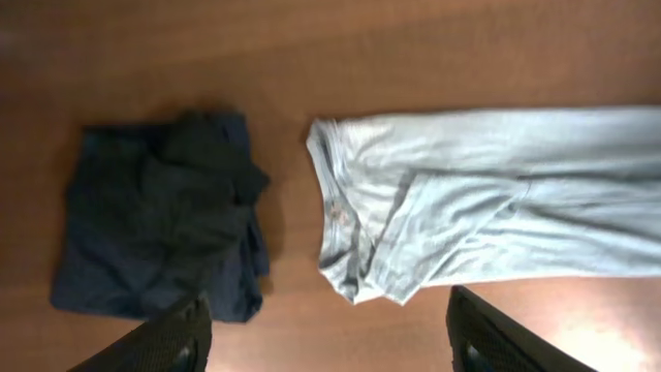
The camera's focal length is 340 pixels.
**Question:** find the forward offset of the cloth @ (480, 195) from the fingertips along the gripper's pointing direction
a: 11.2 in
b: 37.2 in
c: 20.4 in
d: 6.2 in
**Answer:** a: 11.2 in

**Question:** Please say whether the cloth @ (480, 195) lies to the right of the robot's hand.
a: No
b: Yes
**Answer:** b: Yes

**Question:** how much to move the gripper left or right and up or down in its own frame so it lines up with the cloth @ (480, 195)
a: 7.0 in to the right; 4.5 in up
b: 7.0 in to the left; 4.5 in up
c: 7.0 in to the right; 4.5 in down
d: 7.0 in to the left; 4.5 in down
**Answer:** c: 7.0 in to the right; 4.5 in down

